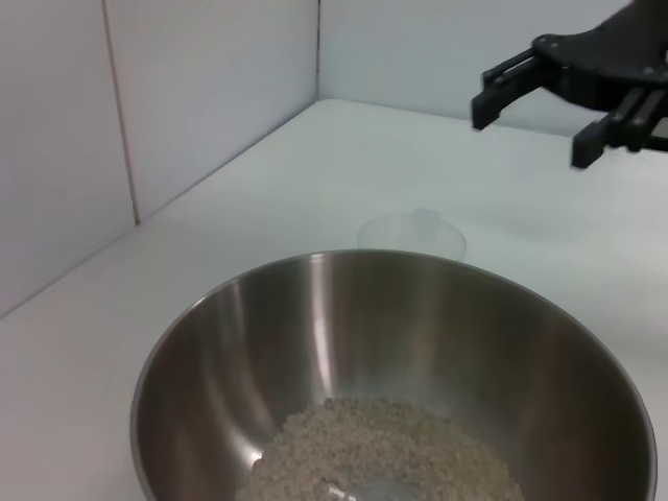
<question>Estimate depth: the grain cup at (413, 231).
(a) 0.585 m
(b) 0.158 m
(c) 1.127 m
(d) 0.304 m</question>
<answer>(a)</answer>
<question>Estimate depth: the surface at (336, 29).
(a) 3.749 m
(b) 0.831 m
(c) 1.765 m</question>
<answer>(b)</answer>
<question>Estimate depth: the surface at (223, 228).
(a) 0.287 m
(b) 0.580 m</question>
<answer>(b)</answer>
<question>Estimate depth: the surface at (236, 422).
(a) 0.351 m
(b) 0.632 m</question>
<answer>(a)</answer>
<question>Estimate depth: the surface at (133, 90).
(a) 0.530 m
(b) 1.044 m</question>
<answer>(a)</answer>
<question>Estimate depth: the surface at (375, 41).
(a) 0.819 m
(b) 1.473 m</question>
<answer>(a)</answer>
